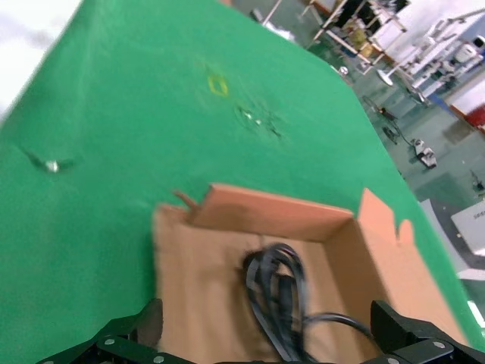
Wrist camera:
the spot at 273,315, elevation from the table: 4 cm
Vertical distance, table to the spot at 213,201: 4 cm
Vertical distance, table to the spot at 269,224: 2 cm
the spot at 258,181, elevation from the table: 0 cm
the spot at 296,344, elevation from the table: 4 cm
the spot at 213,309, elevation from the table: 0 cm
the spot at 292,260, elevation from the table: 4 cm
